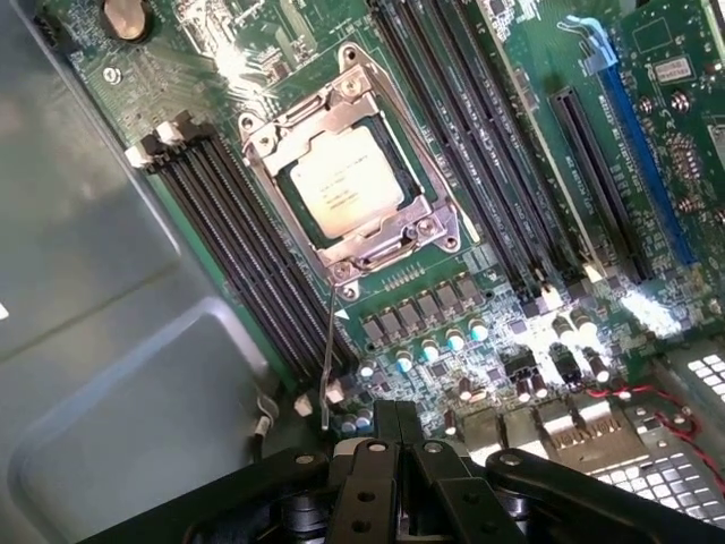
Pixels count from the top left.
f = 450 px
How far apart are the spot at (283,195) and the spot at (551,112) in real space, point to point?
Answer:
4.8 in.
Can you estimate how far the spot at (198,341) is from the spot at (378,510)?
Answer:
6.3 in.
Guess how far the spot at (378,510) is from the lens.
Answer:
3.1 in.
Compare the spot at (283,195) with the spot at (532,47): which one is closer to the camera?
Answer:
The spot at (532,47).
What is the true 3D distance from the spot at (349,244) to the spot at (532,47)?
Answer:
4.4 in.
Depth to the spot at (349,244), please.
Answer:
8.3 in.
what depth is the spot at (551,112) at
Answer:
7.3 in.
between the spot at (198,341) and the spot at (136,451) which is further from camera
Answer:
The spot at (198,341).
